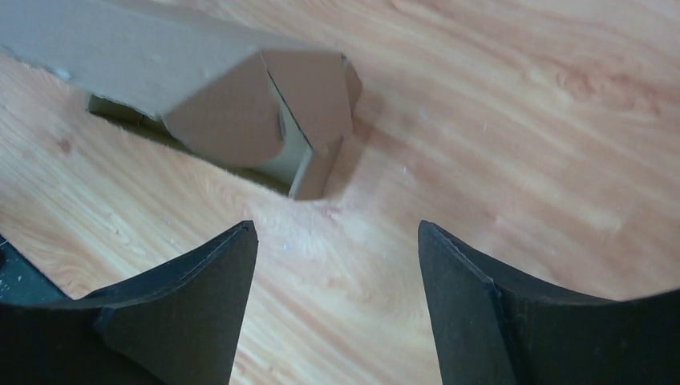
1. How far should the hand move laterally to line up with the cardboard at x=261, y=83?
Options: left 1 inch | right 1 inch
left 1 inch
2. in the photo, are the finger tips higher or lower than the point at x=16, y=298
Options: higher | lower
higher
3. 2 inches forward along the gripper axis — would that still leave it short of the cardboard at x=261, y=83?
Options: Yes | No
No
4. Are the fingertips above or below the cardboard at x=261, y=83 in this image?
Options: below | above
below
